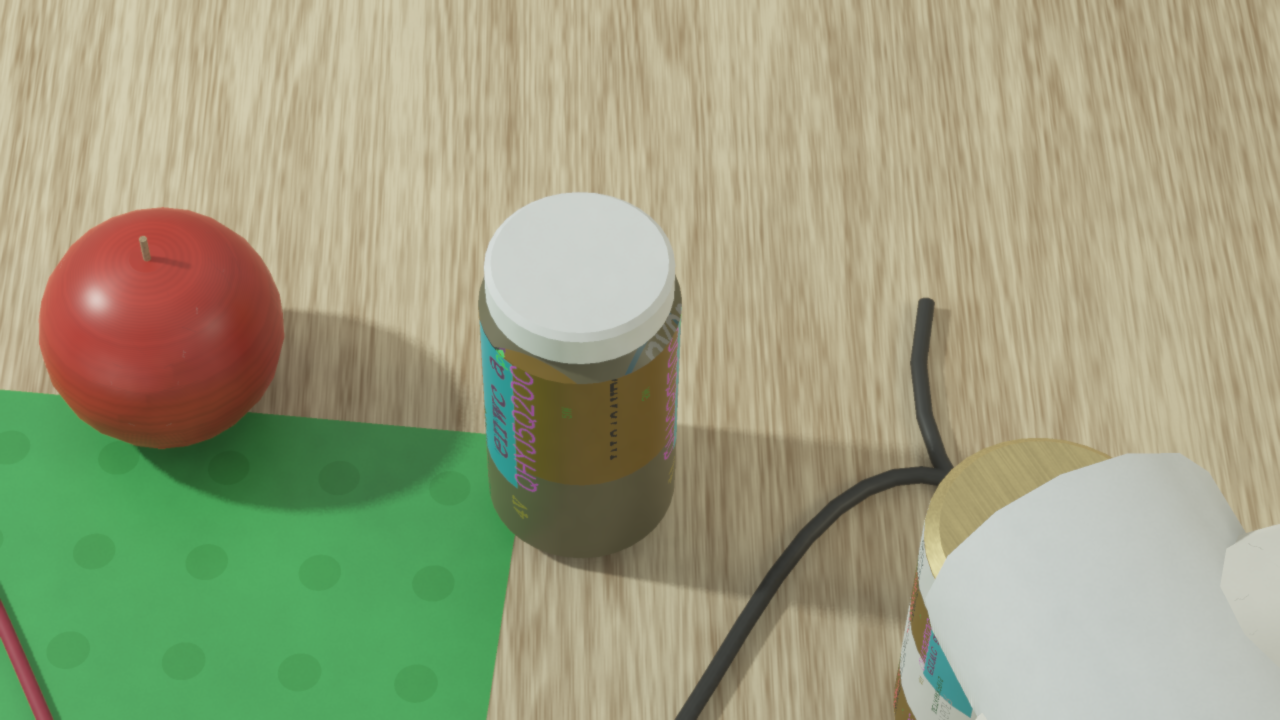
[request] Quick one: depth of the jar at column 580, row 373?
[reply] 81.8 cm
[request] depth from camera for the spot at pixel column 659, row 325
[reply] 82.1 cm
[request] What's the depth to the spot at pixel column 965, row 620?
[reply] 55.2 cm
